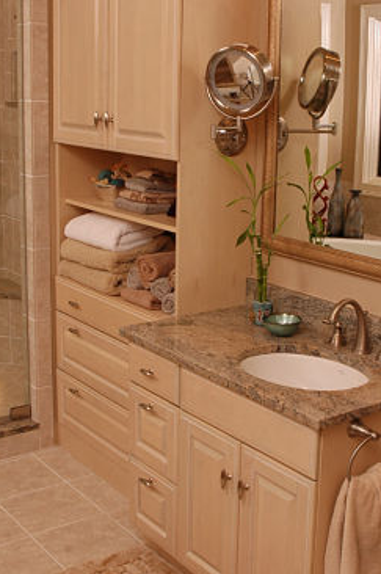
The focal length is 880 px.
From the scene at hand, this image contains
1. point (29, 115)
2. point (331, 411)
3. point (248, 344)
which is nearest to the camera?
point (331, 411)

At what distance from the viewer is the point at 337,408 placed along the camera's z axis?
2296 mm

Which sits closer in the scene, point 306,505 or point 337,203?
point 306,505

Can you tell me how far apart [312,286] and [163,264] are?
620mm

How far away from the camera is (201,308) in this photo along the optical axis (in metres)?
3.17

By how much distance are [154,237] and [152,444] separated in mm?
942

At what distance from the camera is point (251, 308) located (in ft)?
10.5

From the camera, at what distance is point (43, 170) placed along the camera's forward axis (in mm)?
3763

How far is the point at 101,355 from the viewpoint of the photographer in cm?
358

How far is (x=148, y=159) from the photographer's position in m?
3.70

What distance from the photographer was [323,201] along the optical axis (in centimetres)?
290

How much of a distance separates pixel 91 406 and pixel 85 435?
15 cm

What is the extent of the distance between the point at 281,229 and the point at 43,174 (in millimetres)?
1207

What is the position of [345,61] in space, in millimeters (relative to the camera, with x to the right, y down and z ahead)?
(491, -712, 2733)

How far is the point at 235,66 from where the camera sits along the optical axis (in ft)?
9.40

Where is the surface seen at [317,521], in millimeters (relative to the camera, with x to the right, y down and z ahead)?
(334, 615, 2331)

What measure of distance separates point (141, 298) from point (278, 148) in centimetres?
77

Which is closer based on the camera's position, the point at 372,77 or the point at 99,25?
the point at 372,77

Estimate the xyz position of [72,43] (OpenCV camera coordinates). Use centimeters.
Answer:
(-47, -97, 347)

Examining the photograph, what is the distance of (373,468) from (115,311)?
1374 millimetres

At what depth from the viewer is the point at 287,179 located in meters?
3.03

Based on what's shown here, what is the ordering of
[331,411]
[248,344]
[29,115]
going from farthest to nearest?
1. [29,115]
2. [248,344]
3. [331,411]

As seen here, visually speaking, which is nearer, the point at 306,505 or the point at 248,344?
the point at 306,505
